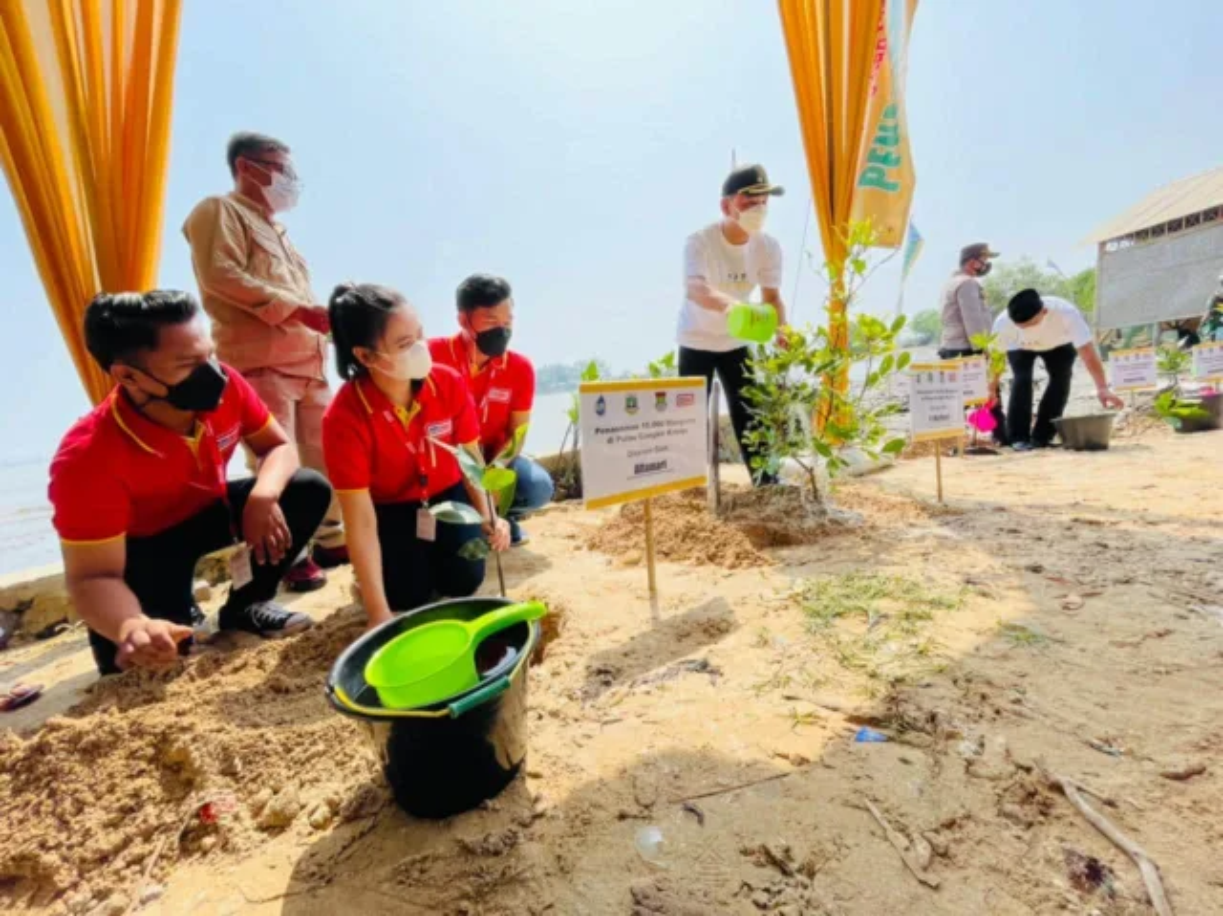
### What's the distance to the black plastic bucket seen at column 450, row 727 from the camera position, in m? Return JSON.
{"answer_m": 0.858}

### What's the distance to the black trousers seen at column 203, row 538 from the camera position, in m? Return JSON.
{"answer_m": 1.583}

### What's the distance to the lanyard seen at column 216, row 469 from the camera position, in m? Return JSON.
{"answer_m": 1.520}

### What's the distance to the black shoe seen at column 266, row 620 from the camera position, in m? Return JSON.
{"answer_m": 1.598}

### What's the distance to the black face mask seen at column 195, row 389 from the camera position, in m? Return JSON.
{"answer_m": 1.343}

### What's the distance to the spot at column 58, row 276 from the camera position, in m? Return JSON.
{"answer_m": 1.856}

